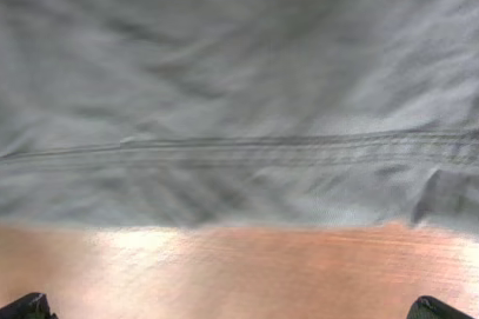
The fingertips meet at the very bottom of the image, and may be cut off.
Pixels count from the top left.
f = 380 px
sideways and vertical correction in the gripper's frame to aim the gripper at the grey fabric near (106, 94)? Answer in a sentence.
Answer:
The alignment correction needed for the grey fabric near (106, 94) in the gripper's frame is 6.2cm to the left and 2.8cm up.
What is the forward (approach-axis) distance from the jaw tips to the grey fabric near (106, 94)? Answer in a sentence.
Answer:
Along the gripper's pointing direction, the grey fabric near (106, 94) lies ahead of the fingertips by 11.6cm.
